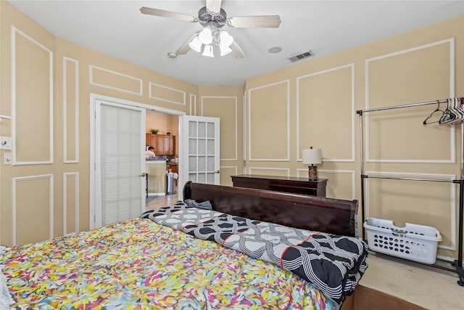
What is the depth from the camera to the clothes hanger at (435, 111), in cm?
254.9
